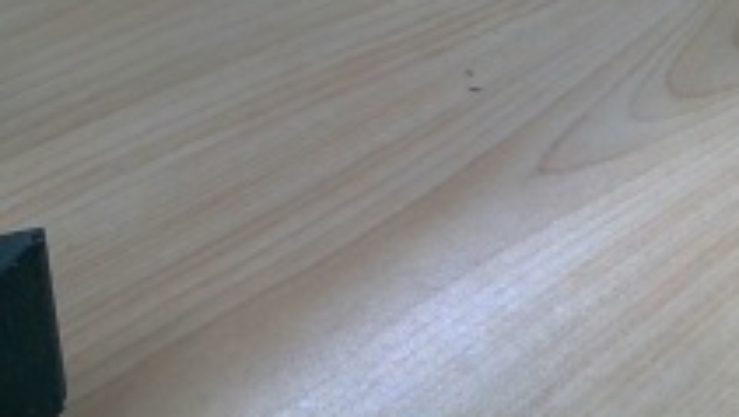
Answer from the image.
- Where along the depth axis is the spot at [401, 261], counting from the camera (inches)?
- 4.9 inches
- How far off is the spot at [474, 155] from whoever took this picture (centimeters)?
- 14.0 centimeters
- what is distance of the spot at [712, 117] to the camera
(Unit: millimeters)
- 150 millimeters
